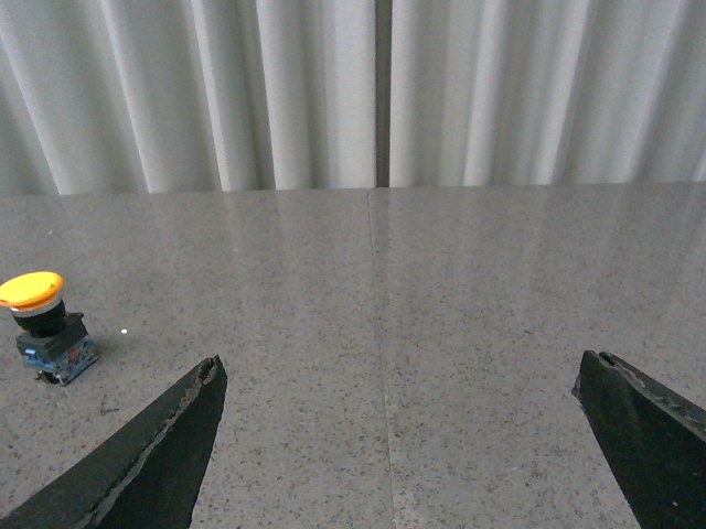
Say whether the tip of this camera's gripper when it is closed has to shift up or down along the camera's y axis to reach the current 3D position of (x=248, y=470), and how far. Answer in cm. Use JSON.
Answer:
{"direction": "down", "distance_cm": 9.9}

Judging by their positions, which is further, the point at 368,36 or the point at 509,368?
the point at 368,36

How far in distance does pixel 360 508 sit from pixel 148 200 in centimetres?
57.2

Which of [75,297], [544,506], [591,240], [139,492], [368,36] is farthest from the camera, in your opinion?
[368,36]

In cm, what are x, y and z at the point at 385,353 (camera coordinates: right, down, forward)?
(2.6, 6.7, 35.4)

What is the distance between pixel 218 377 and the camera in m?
0.10

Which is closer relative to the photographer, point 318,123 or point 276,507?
point 276,507

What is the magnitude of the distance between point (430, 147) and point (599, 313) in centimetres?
38.8

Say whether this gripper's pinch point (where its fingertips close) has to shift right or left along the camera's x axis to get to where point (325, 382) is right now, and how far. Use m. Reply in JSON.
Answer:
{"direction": "left", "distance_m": 0.028}

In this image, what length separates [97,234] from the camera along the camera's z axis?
1.827 feet

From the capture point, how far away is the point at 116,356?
1.159 ft

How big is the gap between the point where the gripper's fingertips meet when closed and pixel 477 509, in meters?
0.19

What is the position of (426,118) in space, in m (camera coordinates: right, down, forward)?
(0.110, -0.228, 0.661)

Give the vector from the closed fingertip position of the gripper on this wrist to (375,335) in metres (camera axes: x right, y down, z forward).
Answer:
(0.011, 0.034, 0.274)

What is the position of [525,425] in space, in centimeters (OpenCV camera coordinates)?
(11.4, 10.4, 29.0)

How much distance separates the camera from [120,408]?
0.31 meters

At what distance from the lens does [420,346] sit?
360 mm

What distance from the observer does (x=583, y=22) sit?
0.58 m

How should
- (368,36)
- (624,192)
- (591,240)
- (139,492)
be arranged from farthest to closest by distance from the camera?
1. (624,192)
2. (368,36)
3. (591,240)
4. (139,492)

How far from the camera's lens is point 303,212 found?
0.61 metres

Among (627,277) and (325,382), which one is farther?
(627,277)

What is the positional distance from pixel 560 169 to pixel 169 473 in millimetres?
756

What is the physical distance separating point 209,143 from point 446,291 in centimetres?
48.1

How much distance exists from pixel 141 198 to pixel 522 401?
0.60 metres

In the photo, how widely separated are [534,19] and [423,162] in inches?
9.57

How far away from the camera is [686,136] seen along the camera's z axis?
67.8cm

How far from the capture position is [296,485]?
255mm
